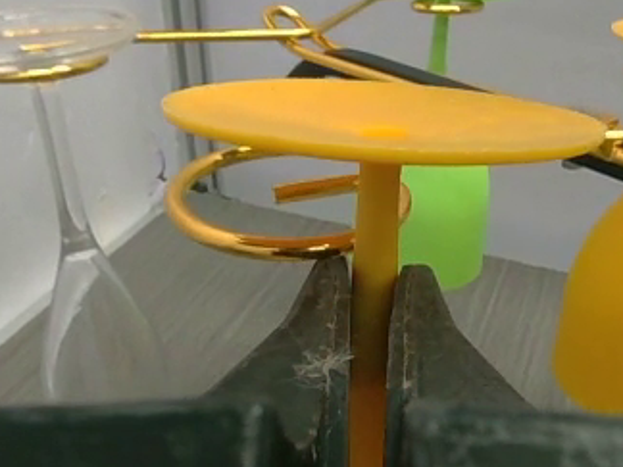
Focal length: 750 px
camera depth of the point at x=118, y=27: 27.2 cm
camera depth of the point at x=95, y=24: 27.4 cm
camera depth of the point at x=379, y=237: 12.1 cm
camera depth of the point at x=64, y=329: 30.1 cm
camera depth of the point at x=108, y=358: 31.1 cm
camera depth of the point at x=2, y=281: 60.5 cm
